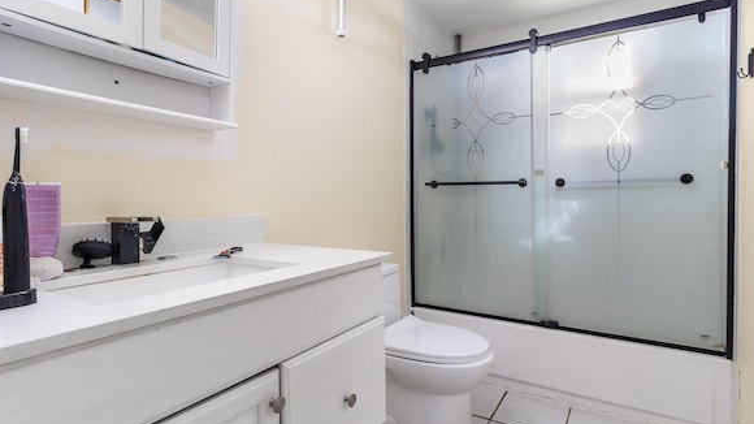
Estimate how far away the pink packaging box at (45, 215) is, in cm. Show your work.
Edge pixels: (42, 182), (42, 257)
Physical size ≈ 16.8 cm
Size in pixels = 257 - 182 = 75 px
Focal length ≈ 400 px
Depth = focal length * physical size / size in pixels = 400 * 16.8 / 75 = 89.6 cm
